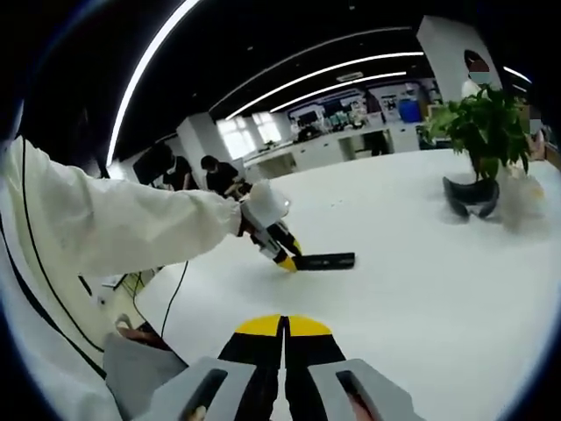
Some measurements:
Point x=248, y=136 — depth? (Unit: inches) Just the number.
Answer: 175
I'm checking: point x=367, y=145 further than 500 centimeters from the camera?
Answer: No.
